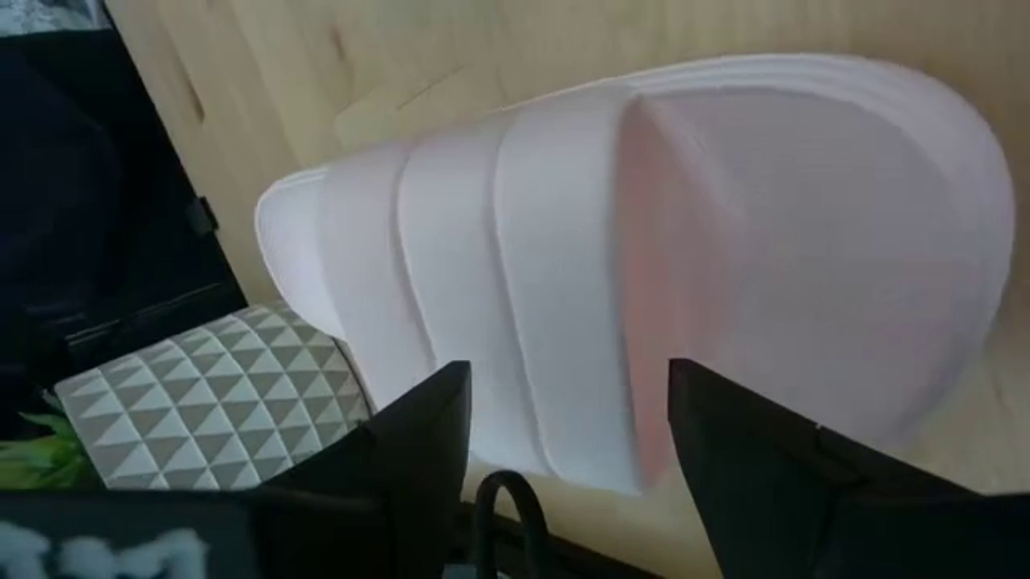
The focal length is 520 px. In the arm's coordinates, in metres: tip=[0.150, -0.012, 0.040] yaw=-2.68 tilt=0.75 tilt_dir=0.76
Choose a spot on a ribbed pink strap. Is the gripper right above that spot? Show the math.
Ribbed pink strap: pixel (531, 274)
Going straight down, the gripper lands at: (598, 354)
Error right in the image ≈ -0.017 m
Error up in the image ≈ 0.014 m
Image right, in the arm's axes = (cos(yaw), sin(yaw)) = (cos(-2.68), sin(-2.68)) = (-0.895, -0.445)
Image up, in the arm's axes = (-sin(yaw), cos(yaw)) = (0.445, -0.895)
Move = error right × image right + error up × image up = -0.017 × (-0.895, -0.445) + 0.014 × (0.445, -0.895) = (0.021, -0.005) m
New position = tip + move = (0.150, -0.012) + (0.021, -0.005) = (0.171, -0.017) m
Length of the move = √(0.021² + (-0.005)²) = 0.022 m
Lined up (within 0.02 m)? 0.022 ≥ 0.02, so no
